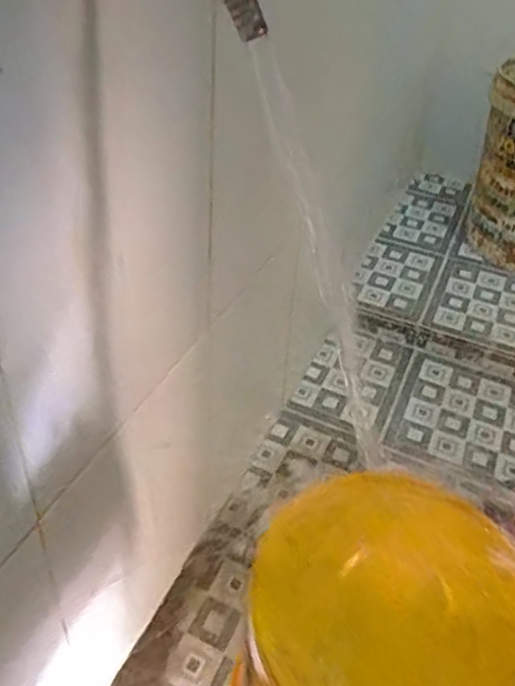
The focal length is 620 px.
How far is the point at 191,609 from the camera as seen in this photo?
78.9 centimetres

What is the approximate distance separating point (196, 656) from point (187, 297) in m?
0.431

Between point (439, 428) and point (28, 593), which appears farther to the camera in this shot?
point (439, 428)

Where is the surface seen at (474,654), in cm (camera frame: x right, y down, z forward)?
(11.4, 16.2, 34.3)

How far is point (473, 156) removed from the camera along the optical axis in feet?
4.879

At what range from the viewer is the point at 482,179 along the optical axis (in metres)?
1.163

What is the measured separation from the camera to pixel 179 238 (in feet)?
1.729

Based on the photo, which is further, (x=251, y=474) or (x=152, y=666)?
(x=251, y=474)

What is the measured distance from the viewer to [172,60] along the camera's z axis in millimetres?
417

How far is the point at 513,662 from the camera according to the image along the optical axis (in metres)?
0.339

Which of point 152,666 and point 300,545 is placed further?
point 152,666

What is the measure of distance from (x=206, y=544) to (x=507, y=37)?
1.312m

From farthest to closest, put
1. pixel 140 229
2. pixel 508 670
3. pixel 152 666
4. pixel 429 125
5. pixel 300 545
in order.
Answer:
pixel 429 125 → pixel 152 666 → pixel 140 229 → pixel 300 545 → pixel 508 670

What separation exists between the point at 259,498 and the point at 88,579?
13.52 inches

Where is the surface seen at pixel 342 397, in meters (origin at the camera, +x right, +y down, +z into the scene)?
(0.141, 0.087, 1.049)

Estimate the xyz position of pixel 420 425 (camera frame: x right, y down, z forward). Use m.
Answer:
(0.262, 0.128, 1.013)

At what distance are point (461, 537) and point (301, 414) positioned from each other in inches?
24.76

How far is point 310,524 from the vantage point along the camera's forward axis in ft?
1.298

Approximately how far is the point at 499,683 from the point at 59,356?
1.027 ft

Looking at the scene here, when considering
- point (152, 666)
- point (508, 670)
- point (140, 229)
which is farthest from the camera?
point (152, 666)

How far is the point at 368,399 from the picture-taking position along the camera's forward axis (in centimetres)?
105.2

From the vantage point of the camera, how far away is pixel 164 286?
53.6 cm

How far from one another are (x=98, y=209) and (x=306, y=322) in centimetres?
74.7
